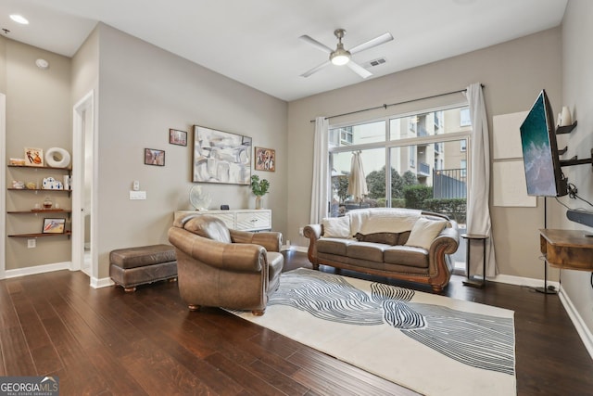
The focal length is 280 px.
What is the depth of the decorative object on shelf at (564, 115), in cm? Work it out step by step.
Edges: (565, 106), (564, 126)
Physical span: about 19.2 cm
Span in the image = sqrt((565 - 564)^2 + (126 - 106)^2) = 20 px
Depth = focal length * physical span / span in the image = 280 * 19.2 / 20 = 268.8 cm
